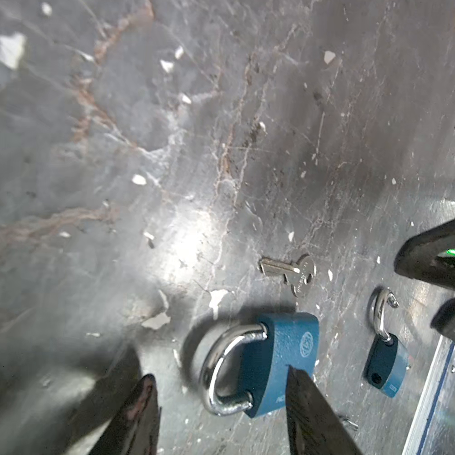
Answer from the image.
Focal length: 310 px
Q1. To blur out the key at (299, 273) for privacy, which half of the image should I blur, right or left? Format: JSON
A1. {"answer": "right"}

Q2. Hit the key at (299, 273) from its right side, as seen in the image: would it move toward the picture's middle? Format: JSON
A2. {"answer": "yes"}

